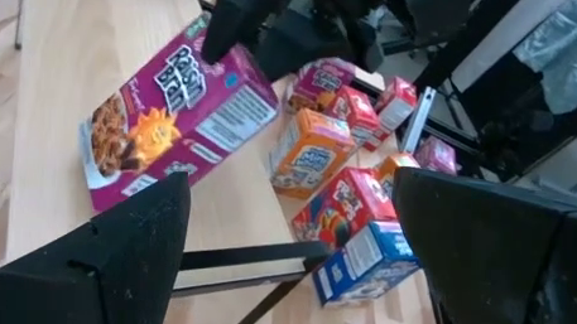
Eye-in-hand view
- Along the approach vector, what's the offset from the TCP to the orange box at (312,151) (centimeters)? Digits only.
= 36.7
- Along the approach vector, what's the offset from the TCP to the magenta-pink rectangular cardboard cereal box at (191,107) (centimeters)? Digits only.
= 12.0
- Along the approach vector, what's the offset from the TCP to the blue box at (370,265) (centimeters)? Digits only.
= 24.5
- Along the approach vector, what's the offset from the TCP to the red box at (351,202) (centimeters)? Digits only.
= 30.7
- How far left or right of the fingertips is the red box at (351,202) (centimeters)? Digits only. Use signs: + is right.
= 10.1
- What translation, sideways and vertical only, points the jaws at the blue box at (370,265) (centimeters)? Digits only. Use signs: + is right and down.
= 11.0, 23.1
- Should the gripper go up or down in the onboard camera view so it's aimed squarely at the red box at (351,202)?
= down
